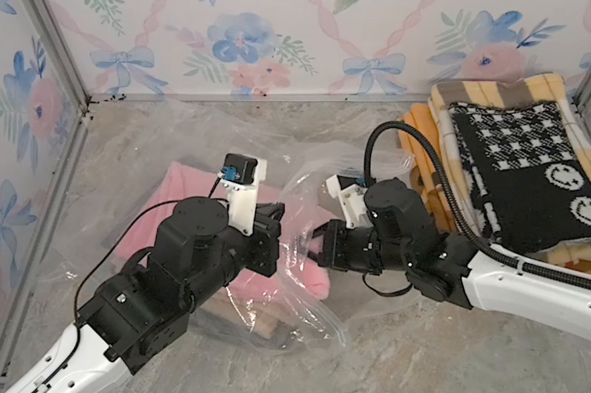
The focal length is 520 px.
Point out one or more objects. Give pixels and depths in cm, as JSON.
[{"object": "black white knit blanket", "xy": [483, 130], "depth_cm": 100.9}]
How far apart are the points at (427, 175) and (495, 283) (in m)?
0.500
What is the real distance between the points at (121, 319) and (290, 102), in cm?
80.5
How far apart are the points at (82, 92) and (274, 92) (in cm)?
45.2
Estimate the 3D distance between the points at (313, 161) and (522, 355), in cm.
49.6
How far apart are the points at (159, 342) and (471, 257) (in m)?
0.354
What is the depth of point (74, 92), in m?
1.229
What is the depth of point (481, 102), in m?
1.103
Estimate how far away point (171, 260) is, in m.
0.508
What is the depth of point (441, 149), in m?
1.056
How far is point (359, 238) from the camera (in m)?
0.715
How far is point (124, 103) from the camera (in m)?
1.240
